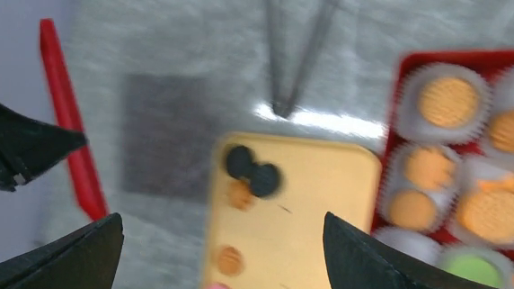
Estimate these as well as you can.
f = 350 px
> What horizontal direction, left or right, takes the yellow tray @ (327,176) to the red box @ (489,63) in this picture?
[A] left [B] right
B
> Tell me whether the yellow tray @ (327,176) needs to go down or up in the image to reach the red box @ (489,63).
[A] down [B] up
B
